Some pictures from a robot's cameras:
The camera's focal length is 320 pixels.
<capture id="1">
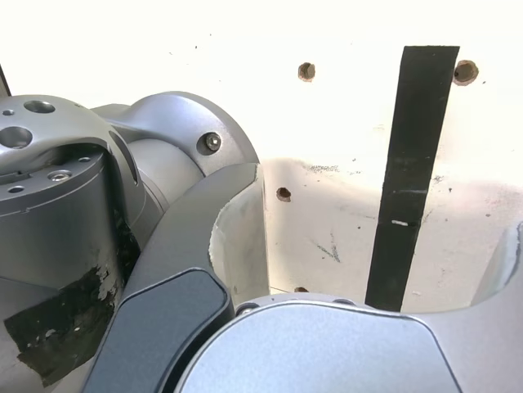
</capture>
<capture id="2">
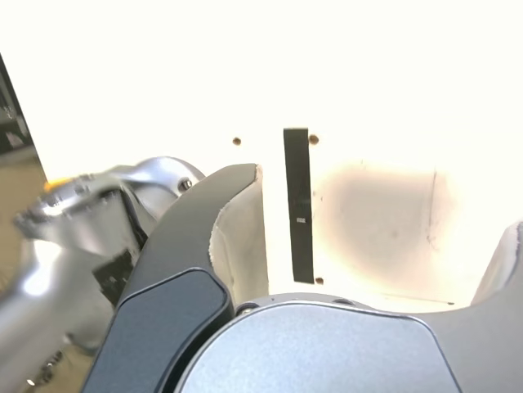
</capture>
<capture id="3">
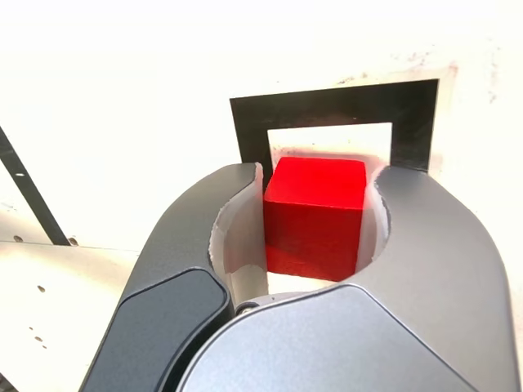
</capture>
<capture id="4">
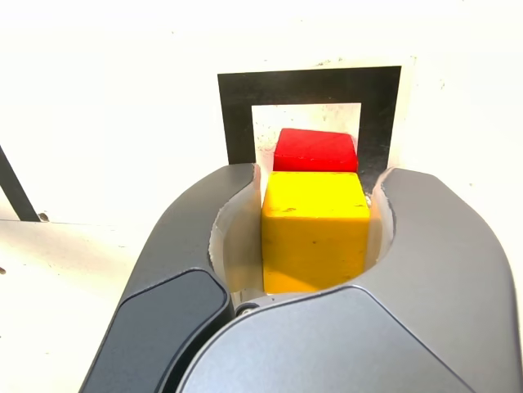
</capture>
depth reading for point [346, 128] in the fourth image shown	7.1 inches
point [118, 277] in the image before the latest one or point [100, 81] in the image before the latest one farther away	point [118, 277] in the image before the latest one
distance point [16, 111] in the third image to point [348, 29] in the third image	8.3 inches
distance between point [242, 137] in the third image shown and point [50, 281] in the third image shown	10.5 inches
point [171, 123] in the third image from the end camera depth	11.1 inches
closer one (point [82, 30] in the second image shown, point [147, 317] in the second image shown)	point [147, 317] in the second image shown
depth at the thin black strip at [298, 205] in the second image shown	10.9 inches
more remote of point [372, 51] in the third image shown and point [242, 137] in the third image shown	point [242, 137] in the third image shown
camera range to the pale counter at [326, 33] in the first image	5.5 inches
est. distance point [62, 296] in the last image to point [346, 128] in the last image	12.3 inches
